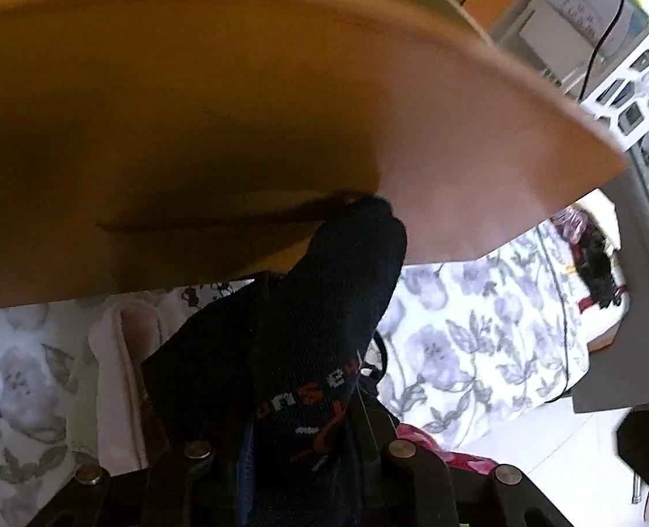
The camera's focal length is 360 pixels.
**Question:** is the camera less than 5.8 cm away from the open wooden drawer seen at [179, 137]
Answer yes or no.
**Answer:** No.

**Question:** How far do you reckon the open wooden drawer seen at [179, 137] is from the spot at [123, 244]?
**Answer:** 5.5 cm.

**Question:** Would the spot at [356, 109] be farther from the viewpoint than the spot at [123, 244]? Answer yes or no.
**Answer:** No.

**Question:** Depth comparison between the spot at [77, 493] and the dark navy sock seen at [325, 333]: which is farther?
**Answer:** The dark navy sock seen at [325, 333].

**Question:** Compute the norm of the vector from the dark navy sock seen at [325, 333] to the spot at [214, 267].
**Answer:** 8.0 cm.

